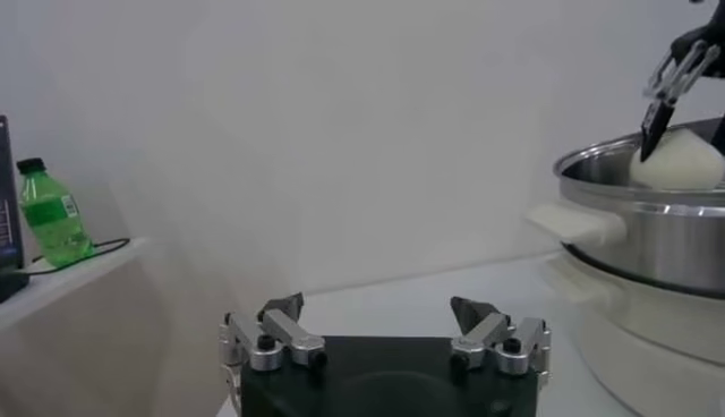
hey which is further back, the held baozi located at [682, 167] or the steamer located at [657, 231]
The held baozi
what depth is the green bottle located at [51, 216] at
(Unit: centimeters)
About 56.1 cm
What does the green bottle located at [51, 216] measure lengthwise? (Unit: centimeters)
About 17.3 cm
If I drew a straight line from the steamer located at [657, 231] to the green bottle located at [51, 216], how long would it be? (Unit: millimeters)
About 748 mm
